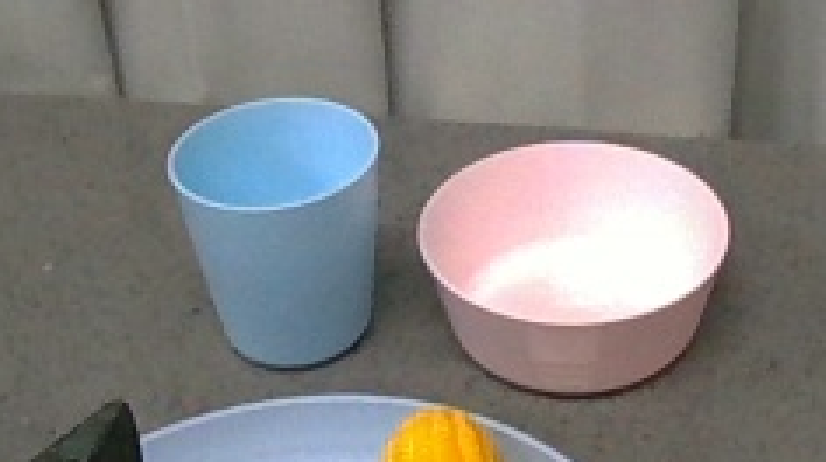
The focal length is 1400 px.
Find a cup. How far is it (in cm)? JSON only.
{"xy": [278, 229], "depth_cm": 49.0}
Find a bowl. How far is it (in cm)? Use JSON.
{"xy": [568, 264], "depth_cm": 58.6}
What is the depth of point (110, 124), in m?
0.696
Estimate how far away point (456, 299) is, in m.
0.517
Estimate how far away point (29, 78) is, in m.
0.727
